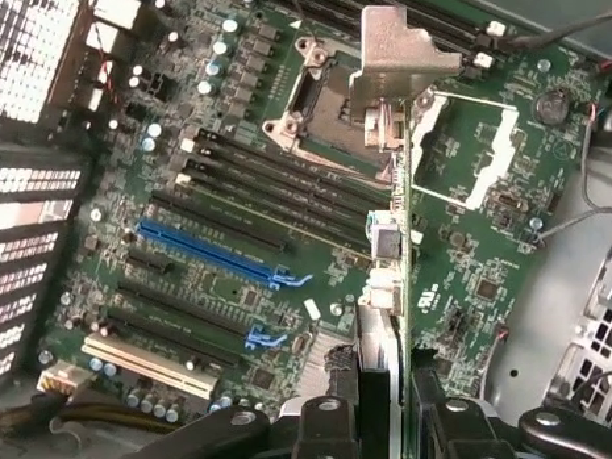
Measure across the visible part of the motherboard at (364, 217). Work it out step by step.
Real size ≈ 28.5 cm
Opposite edges: (105, 137), (529, 268)
Size in the image = √((529 − 105)² + (268 − 137)²) = 444 px
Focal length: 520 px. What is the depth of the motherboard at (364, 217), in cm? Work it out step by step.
Depth = focal length × real size / size in the image = 520 × 28.5 / 444 = 33.4 cm
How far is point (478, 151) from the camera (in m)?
0.333
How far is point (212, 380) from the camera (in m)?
0.332
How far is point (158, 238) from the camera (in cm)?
32.7
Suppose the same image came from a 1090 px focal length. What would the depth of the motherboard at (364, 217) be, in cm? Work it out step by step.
Depth = focal length × real size / size in the image = 1090 × 28.5 / 444 = 70.0 cm
